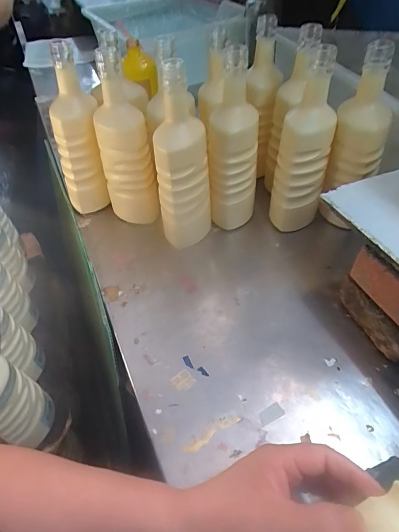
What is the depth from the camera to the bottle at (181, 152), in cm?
49.6
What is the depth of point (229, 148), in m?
0.485
